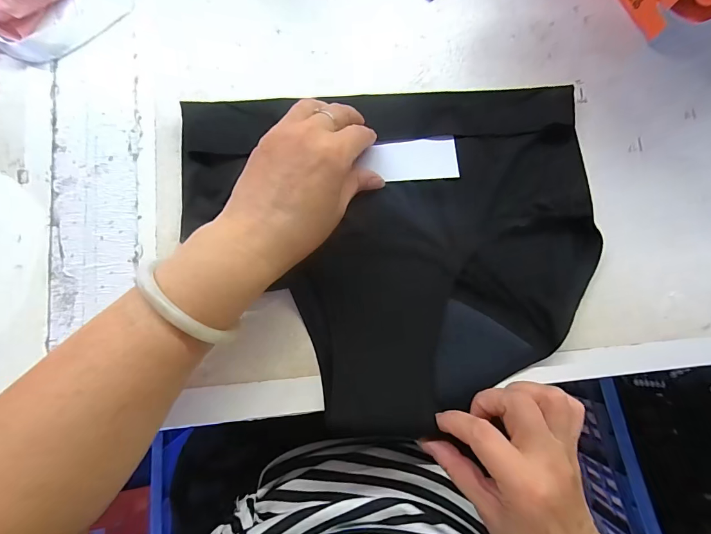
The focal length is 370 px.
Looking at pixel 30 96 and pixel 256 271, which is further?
pixel 30 96

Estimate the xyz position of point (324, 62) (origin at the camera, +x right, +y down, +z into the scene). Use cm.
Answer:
(-2.8, -18.2, 32.8)

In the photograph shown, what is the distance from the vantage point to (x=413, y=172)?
31.1 cm

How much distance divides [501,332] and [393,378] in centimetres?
9.5

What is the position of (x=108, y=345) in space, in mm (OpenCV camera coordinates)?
(-129, 41, 193)

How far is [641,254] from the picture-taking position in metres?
0.32

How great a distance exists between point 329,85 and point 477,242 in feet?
0.62

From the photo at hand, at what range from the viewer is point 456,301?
298 mm

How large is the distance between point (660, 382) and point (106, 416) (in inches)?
42.22

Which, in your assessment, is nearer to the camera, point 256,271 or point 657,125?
point 256,271

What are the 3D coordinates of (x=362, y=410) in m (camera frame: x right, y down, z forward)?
(0.006, 0.109, 0.280)

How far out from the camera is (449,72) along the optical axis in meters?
0.33

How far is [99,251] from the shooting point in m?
0.29

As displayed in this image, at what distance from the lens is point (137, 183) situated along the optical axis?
0.30 m

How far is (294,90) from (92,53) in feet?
0.57

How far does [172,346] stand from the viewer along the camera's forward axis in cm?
20.3

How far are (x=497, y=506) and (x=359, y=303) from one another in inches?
6.57

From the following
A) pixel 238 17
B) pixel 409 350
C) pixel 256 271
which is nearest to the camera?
pixel 256 271

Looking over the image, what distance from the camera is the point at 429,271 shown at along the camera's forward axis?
0.988ft

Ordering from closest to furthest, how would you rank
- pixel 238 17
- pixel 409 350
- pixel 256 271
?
pixel 256 271, pixel 409 350, pixel 238 17

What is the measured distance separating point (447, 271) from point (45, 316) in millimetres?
314

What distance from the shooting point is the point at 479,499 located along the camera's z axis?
255 millimetres
